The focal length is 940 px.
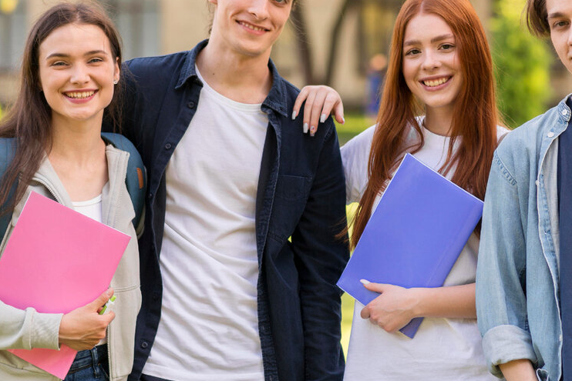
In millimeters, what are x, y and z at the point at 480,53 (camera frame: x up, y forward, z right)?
(411, 2793, 582)

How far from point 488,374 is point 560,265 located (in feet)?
1.49

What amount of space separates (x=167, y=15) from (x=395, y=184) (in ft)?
95.4

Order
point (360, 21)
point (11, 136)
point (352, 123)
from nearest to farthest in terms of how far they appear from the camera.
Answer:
point (11, 136) → point (352, 123) → point (360, 21)

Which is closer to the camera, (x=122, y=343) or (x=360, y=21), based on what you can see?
(x=122, y=343)

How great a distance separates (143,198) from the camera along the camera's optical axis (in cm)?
267

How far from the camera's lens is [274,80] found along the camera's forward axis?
9.47 feet

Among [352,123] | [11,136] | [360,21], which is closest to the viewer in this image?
[11,136]

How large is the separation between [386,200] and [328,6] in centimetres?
2776

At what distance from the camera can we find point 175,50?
96.9 feet

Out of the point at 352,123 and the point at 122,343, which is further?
the point at 352,123

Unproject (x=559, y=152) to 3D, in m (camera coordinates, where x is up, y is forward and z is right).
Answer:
(0.10, 2.32, 0.68)

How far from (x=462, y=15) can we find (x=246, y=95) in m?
0.68

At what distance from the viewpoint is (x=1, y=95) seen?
102 ft

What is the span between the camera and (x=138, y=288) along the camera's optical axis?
102 inches

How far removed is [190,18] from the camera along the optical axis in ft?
101

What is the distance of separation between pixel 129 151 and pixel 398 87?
836mm

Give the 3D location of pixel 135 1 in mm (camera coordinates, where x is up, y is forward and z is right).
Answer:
(6211, 31546, -4918)

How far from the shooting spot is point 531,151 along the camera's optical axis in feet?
7.67

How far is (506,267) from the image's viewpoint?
2.36 metres

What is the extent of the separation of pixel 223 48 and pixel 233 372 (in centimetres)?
95

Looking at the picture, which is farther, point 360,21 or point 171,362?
point 360,21

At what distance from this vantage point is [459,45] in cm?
277
